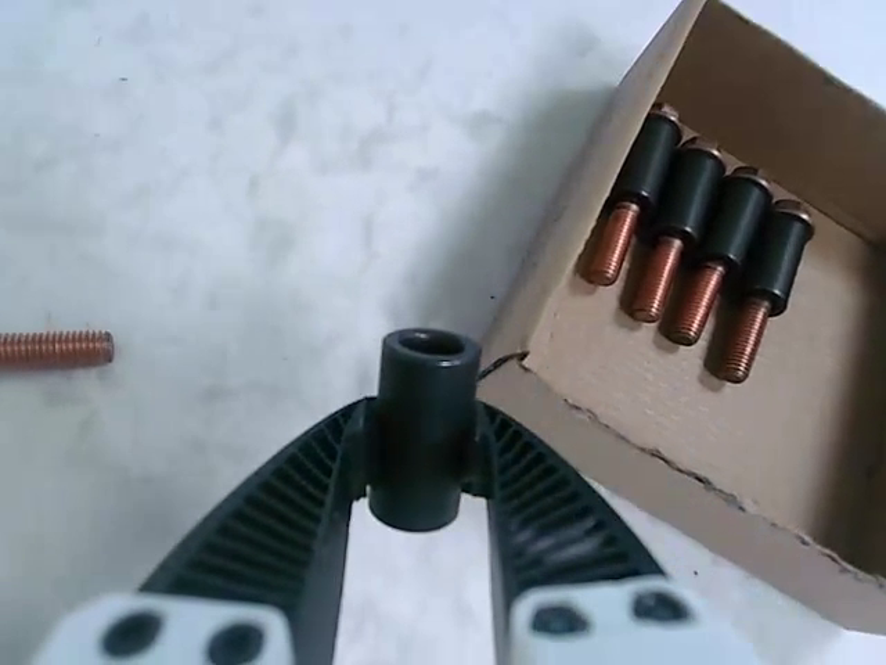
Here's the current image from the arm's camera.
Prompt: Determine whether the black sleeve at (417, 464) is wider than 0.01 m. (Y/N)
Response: Y

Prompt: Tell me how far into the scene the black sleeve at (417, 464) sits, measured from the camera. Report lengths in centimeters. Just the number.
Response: 12.3

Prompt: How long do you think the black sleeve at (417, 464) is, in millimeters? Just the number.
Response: 42

